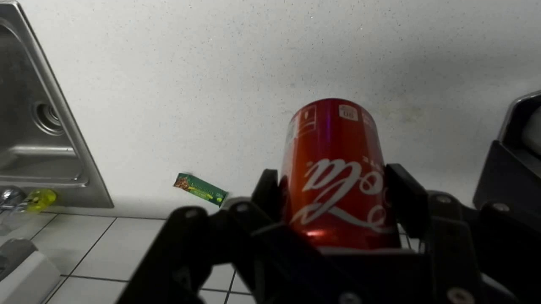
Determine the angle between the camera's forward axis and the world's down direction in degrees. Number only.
34
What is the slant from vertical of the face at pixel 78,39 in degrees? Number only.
90
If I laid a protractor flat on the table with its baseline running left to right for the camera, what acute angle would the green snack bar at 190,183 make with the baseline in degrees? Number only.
23
